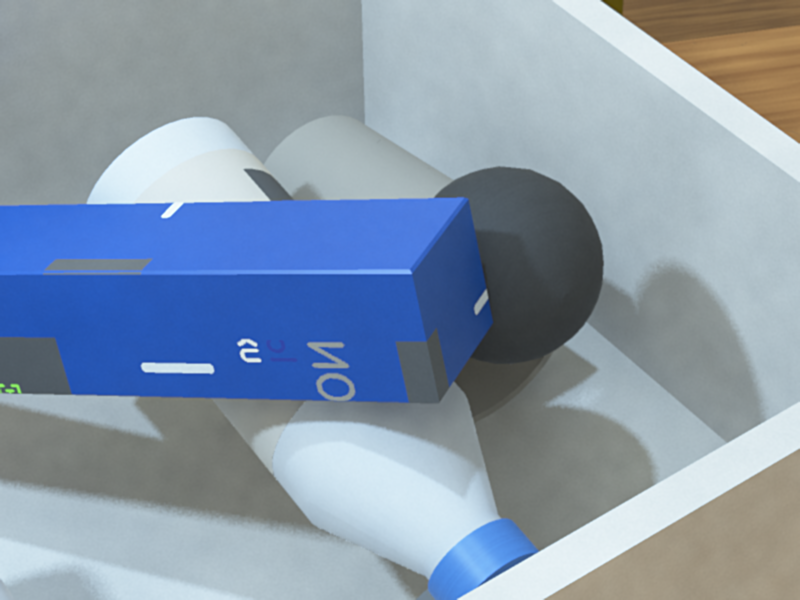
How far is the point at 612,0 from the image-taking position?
1983 millimetres

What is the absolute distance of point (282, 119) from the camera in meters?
0.802

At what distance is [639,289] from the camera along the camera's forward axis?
71.9 cm

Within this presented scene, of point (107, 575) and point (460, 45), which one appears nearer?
point (107, 575)

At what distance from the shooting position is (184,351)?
0.607 meters

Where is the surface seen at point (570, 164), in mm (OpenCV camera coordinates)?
(55, -44, 722)

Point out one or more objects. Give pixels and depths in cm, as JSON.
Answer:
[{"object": "ball", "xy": [531, 260], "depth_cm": 61.7}]

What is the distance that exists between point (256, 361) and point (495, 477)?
0.130 m

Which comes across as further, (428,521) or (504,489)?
(504,489)

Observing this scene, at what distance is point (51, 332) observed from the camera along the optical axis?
0.621 meters

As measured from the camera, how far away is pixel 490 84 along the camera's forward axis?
0.743m

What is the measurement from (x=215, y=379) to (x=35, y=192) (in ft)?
0.556

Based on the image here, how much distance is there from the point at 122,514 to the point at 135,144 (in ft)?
0.384

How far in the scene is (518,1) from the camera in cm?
70.7

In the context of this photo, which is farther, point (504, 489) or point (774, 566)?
point (504, 489)

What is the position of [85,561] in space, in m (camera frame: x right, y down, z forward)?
(-0.095, 0.079, 0.679)

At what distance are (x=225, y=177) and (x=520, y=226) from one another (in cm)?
9.3

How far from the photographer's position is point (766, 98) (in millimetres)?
850
